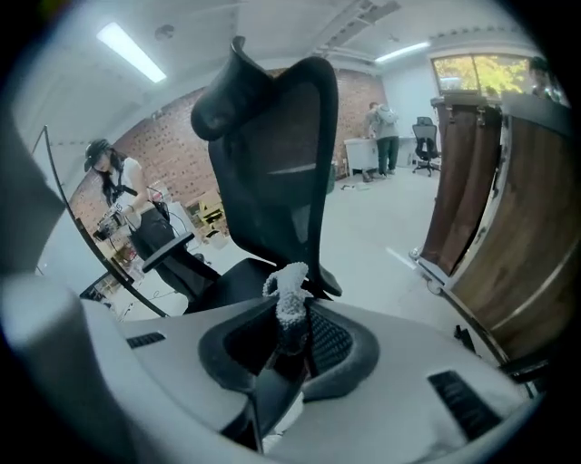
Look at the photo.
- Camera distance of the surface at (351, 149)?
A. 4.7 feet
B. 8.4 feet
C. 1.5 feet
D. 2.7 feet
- B
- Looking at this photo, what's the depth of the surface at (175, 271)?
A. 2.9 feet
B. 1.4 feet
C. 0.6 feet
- A
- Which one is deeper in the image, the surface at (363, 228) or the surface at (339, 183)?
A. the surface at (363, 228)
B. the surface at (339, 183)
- B
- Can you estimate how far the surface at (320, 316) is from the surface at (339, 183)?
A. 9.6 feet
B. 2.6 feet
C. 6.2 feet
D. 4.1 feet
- A
